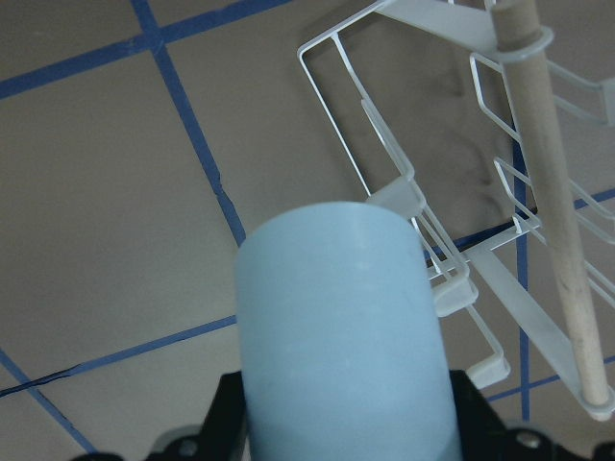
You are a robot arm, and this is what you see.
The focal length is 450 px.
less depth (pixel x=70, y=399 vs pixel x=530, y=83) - Pixel x=530, y=83
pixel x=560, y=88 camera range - 34.5 cm
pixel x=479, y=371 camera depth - 26.0 cm
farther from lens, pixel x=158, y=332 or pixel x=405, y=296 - Pixel x=158, y=332
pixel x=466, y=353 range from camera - 48.3 cm
